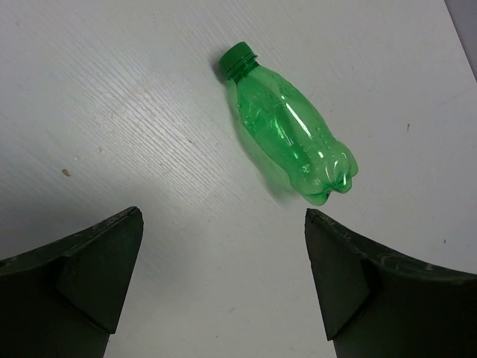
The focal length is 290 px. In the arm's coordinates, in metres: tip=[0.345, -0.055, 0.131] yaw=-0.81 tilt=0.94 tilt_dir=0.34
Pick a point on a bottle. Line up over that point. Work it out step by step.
Bottle: at (287, 127)
Going straight down, the gripper lands at: (160, 194)
Error right in the image ≈ 0.096 m
Error up in the image ≈ 0.058 m
Image right, in the arm's axes = (cos(yaw), sin(yaw)) = (cos(-0.81), sin(-0.81)) = (0.689, -0.724)
Image up, in the arm's axes = (-sin(yaw), cos(yaw)) = (0.724, 0.689)
Move = error right × image right + error up × image up = 0.096 × (0.689, -0.724) + 0.058 × (0.724, 0.689) = (0.108, -0.030) m
New position = tip + move = (0.345, -0.055) + (0.108, -0.030) = (0.453, -0.085) m
Distance to move = √(0.108² + (-0.030)²) = 0.112 m
Already lined up (within 0.02 m)? 0.112 ≥ 0.02, so no
